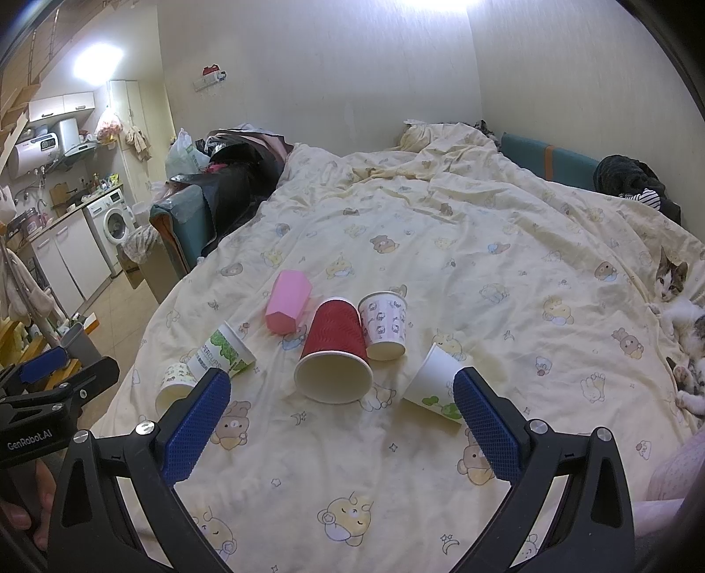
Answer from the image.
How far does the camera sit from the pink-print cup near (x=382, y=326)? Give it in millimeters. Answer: 326 mm
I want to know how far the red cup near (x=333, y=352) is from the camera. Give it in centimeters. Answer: 26 cm
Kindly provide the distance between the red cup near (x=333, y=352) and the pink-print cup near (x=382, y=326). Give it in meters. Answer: 0.09 m
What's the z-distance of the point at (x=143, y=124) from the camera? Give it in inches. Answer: 83 in
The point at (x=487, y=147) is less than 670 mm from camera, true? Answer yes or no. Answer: no
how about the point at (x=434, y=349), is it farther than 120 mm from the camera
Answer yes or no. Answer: yes
